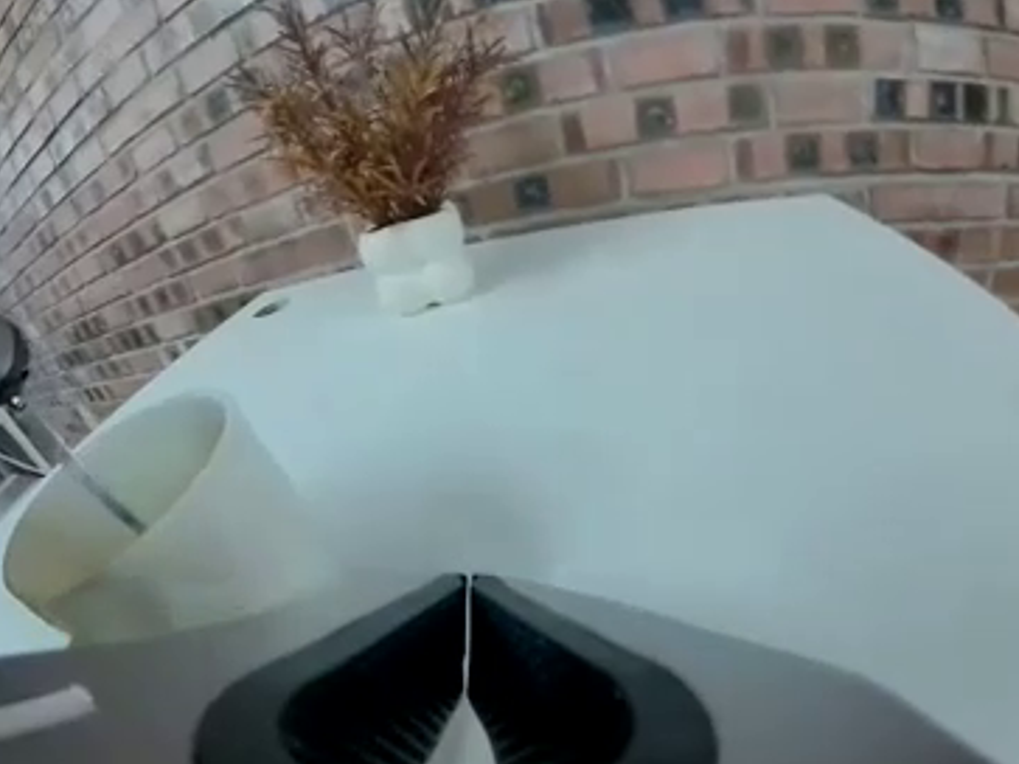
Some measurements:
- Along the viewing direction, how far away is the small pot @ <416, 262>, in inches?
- 13.7 in
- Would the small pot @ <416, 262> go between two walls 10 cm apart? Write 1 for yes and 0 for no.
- 1
